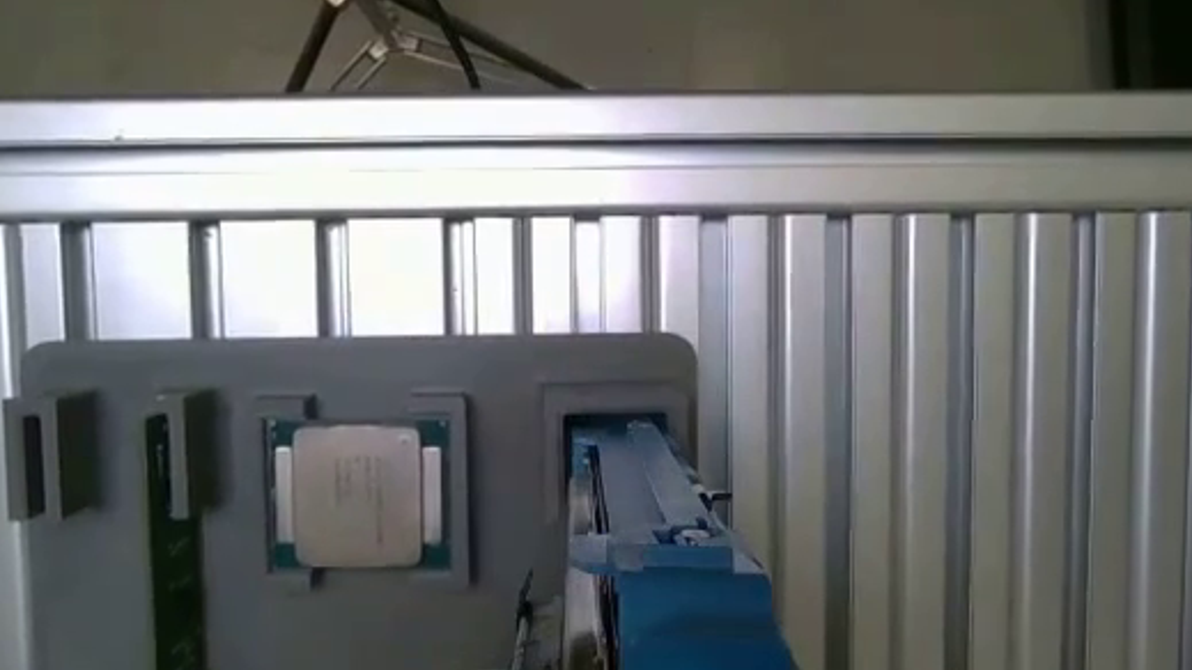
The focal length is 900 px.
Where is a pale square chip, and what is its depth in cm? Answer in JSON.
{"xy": [357, 473], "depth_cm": 26.3}
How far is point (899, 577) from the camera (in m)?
0.294
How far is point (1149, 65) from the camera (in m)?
1.035
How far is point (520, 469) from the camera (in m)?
0.277
